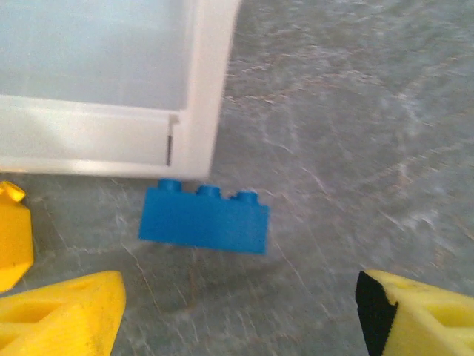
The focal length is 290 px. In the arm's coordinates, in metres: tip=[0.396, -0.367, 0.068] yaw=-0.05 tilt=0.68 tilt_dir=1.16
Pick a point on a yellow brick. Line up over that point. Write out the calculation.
Yellow brick: at (13, 237)
Going straight down, the gripper lands at: (211, 269)
Error right in the image ≈ -0.079 m
Error up in the image ≈ 0.016 m
Image right, in the arm's axes = (cos(yaw), sin(yaw)) = (cos(-0.05), sin(-0.05)) = (0.999, -0.050)
Image up, in the arm's axes = (-sin(yaw), cos(yaw)) = (0.050, 0.999)
Move = error right × image right + error up × image up = -0.079 × (0.999, -0.050) + 0.016 × (0.050, 0.999) = (-0.078, 0.020) m
New position = tip + move = (0.396, -0.367) + (-0.078, 0.020) = (0.318, -0.347) m
Distance to move = √((-0.078)² + 0.020²) = 0.081 m
Lined up already (within 0.02 m)? 0.081 ≥ 0.02, so no
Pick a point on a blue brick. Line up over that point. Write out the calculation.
Blue brick: at (205, 219)
Going straight down, the gripper lands at: (211, 269)
Error right in the image ≈ -0.008 m
Error up in the image ≈ 0.022 m
Image right, in the arm's axes = (cos(yaw), sin(yaw)) = (cos(-0.05), sin(-0.05)) = (0.999, -0.050)
Image up, in the arm's axes = (-sin(yaw), cos(yaw)) = (0.050, 0.999)
Move = error right × image right + error up × image up = -0.008 × (0.999, -0.050) + 0.022 × (0.050, 0.999) = (-0.007, 0.022) m
New position = tip + move = (0.396, -0.367) + (-0.007, 0.022) = (0.389, -0.345) m
Distance to move = √((-0.007)² + 0.022²) = 0.023 m
Lined up already (within 0.02 m)? 0.023 ≥ 0.02, so no
